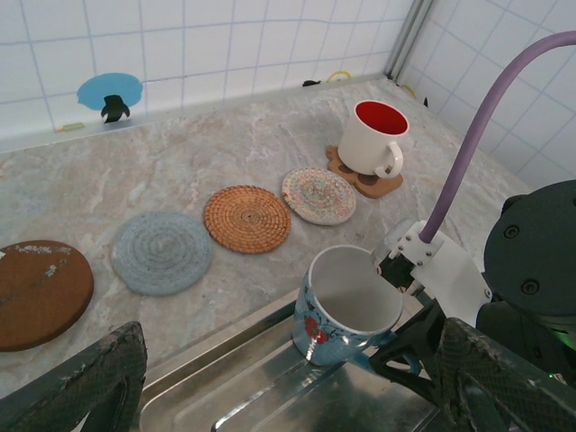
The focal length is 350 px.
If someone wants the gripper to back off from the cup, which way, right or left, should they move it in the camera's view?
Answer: left
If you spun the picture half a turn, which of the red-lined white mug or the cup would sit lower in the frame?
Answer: the red-lined white mug
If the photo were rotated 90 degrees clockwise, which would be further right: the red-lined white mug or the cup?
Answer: the red-lined white mug
